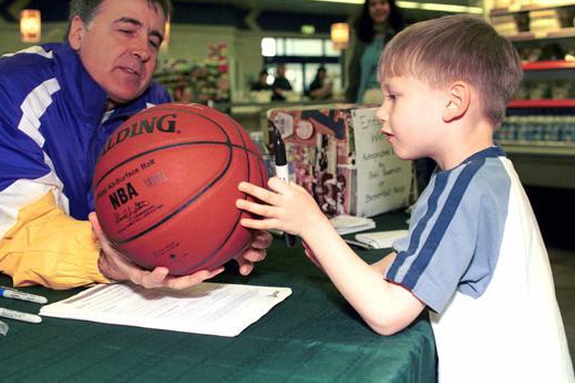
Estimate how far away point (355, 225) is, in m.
1.860
